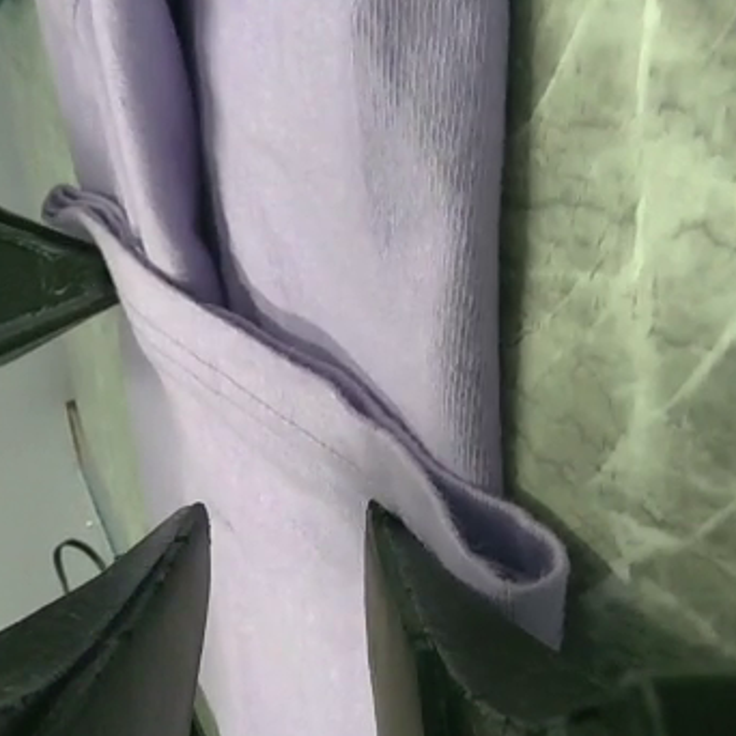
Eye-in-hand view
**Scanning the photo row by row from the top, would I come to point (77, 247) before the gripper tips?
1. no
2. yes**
2. yes

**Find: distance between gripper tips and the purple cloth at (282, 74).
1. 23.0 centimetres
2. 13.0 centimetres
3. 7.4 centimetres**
3. 7.4 centimetres

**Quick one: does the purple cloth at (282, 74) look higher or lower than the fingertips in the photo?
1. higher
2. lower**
1. higher

